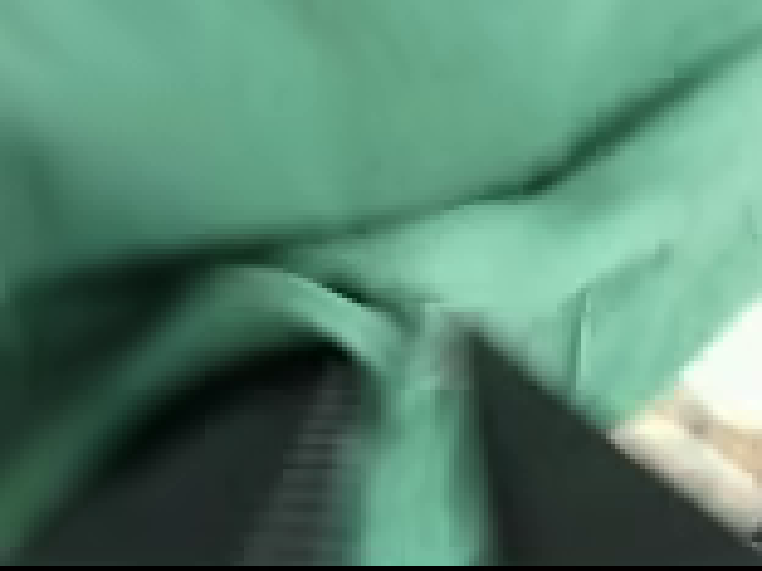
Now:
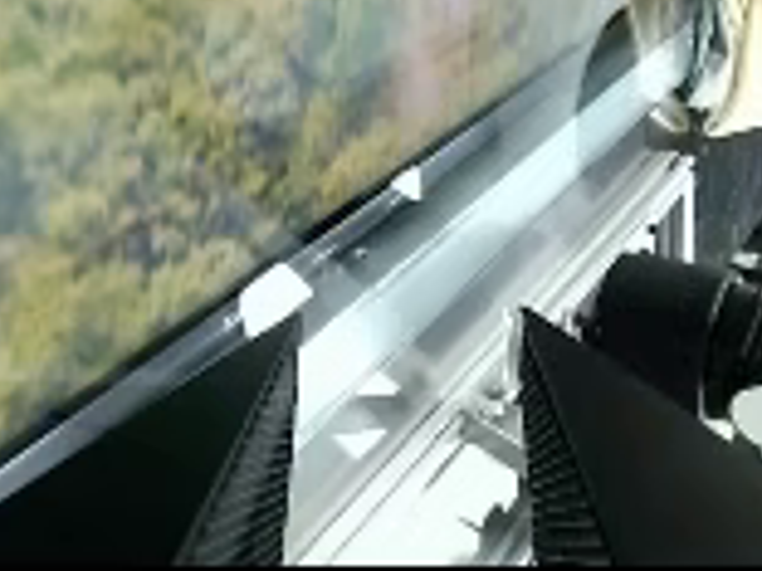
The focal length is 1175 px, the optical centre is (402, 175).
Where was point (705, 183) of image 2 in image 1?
out of view
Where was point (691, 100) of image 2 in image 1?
out of view
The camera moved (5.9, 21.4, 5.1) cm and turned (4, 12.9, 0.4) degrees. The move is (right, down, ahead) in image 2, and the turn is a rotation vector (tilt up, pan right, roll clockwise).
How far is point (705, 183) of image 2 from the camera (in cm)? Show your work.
Match in image 1: out of view, so can't triangulate
Estimated depth ~ 94.7 cm
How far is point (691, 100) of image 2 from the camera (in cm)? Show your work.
Match in image 1: out of view, so can't triangulate
Estimated depth ~ 88.0 cm
